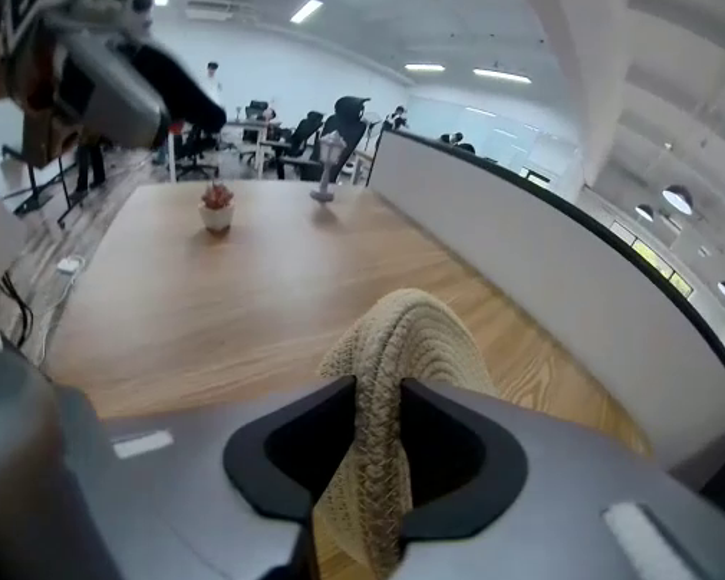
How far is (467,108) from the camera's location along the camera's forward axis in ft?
12.318

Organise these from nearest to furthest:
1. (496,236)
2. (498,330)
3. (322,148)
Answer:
(498,330) < (496,236) < (322,148)

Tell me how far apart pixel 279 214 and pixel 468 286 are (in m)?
0.476

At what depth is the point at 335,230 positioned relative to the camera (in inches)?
19.46

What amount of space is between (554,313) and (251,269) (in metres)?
0.627

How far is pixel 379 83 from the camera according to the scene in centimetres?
428.3

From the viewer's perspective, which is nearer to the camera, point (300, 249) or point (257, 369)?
point (257, 369)

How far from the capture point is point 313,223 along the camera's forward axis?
0.494 m

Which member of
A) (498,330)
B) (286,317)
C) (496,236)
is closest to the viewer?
(286,317)

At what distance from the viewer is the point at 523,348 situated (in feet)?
1.129

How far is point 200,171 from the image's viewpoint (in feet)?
8.569

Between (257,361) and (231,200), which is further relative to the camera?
(231,200)

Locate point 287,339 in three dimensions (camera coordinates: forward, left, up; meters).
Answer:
(0.261, 0.093, -0.062)

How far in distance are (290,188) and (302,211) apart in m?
0.173

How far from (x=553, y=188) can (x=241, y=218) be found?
17.225 ft

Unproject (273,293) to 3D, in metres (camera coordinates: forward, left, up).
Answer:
(0.309, 0.131, -0.006)

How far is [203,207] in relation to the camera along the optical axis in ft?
1.117

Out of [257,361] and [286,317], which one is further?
[286,317]

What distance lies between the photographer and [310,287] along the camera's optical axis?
338 mm

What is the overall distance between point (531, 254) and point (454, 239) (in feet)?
0.725

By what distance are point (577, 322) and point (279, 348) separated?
57.7cm

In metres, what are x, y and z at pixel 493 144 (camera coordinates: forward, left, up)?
(3.680, -2.869, 3.236)

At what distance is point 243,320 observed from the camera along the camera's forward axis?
262 mm
